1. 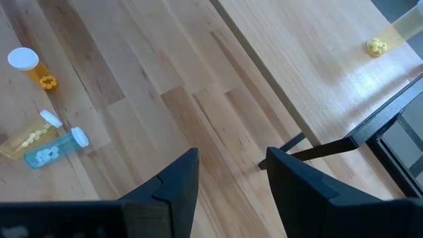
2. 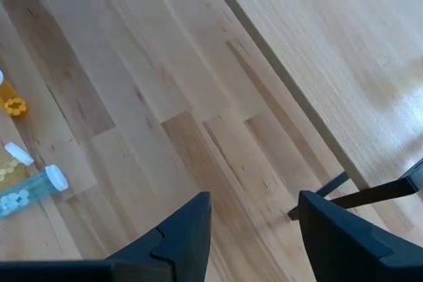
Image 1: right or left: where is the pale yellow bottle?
Left.
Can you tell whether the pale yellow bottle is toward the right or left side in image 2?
Left.
